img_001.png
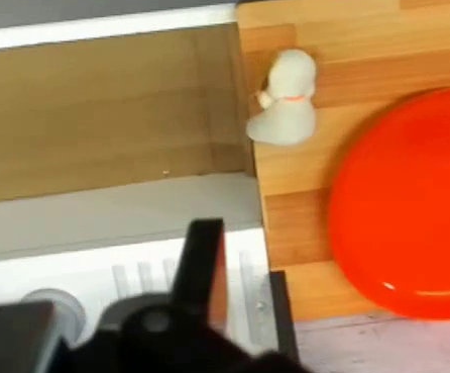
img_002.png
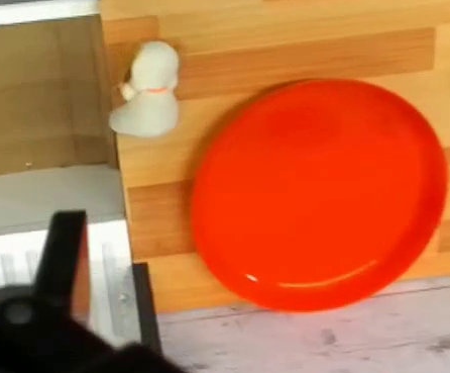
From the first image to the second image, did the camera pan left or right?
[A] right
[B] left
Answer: A
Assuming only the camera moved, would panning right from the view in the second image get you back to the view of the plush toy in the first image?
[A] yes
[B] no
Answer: B
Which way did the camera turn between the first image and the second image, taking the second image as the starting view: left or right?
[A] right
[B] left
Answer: B
